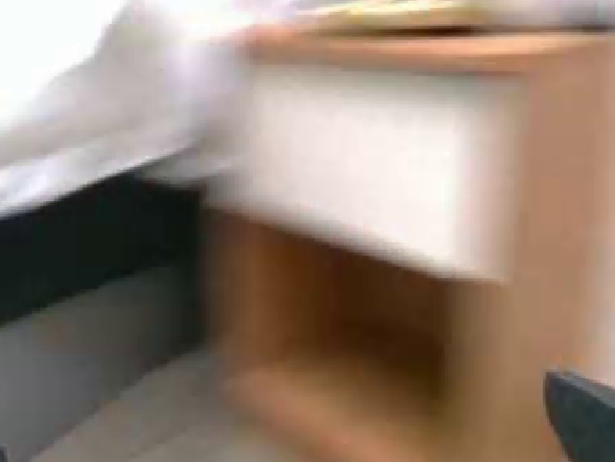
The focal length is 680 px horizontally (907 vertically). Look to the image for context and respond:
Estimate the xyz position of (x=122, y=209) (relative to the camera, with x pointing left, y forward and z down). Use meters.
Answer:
(0.267, 0.959, -0.023)

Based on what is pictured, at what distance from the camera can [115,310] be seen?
985mm

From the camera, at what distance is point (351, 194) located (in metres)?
0.703

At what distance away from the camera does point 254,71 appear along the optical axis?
779 millimetres

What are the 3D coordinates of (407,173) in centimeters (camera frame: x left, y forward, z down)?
(-9.2, 67.1, -4.0)

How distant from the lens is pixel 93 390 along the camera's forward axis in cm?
96.9

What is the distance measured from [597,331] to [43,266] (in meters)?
0.697

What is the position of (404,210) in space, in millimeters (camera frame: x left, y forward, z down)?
(-91, 679, -13)

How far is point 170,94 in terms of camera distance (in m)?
0.858

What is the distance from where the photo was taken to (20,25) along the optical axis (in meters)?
0.690

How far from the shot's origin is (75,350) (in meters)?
0.941

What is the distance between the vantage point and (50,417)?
0.920 metres

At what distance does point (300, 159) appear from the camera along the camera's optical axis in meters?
0.739
